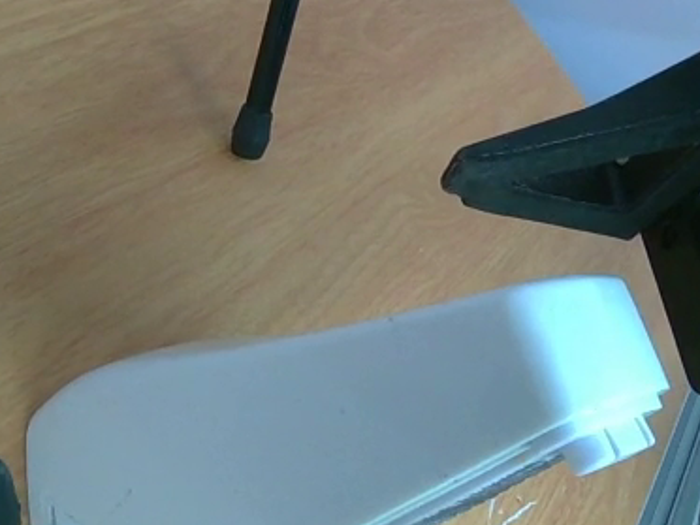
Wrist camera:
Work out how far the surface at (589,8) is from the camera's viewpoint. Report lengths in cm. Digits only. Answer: 63.5
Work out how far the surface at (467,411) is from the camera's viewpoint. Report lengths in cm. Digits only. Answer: 13.0
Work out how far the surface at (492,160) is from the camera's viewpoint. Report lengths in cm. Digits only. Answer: 16.6
